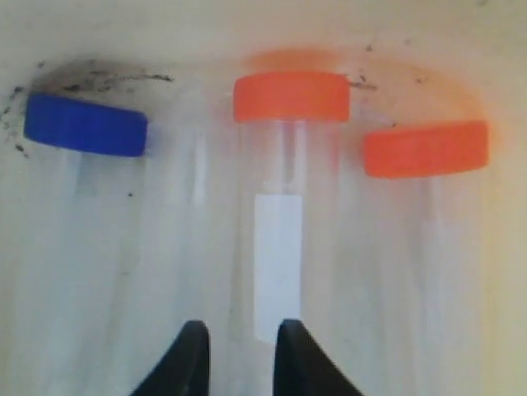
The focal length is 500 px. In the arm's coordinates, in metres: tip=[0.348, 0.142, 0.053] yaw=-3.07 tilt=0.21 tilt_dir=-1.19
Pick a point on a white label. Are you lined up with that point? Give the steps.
White label: pixel (278, 245)
Spot straight below the gripper: (252, 294)
Gap right in the picture ~ 0.008 m
Gap up in the picture ~ 0.017 m
Picture right, in the arm's axes = (cos(yaw), sin(yaw)) = (cos(-3.07), sin(-3.07)) = (-0.997, -0.072)
Picture up, in the arm's axes = (-sin(yaw), cos(yaw)) = (0.072, -0.997)
Move = gap right * picture right + gap up * picture up = 0.008 * (-0.997, -0.072) + 0.017 * (0.072, -0.997) = (-0.007, -0.018) m
New position = tip + move = (0.348, 0.142) + (-0.007, -0.018) = (0.341, 0.124) m
Length of the move = sqrt((-0.007)**2 + (-0.018)**2) = 0.019 m
Lined up (within 0.02 m)? 0.019 < 0.02, so yes
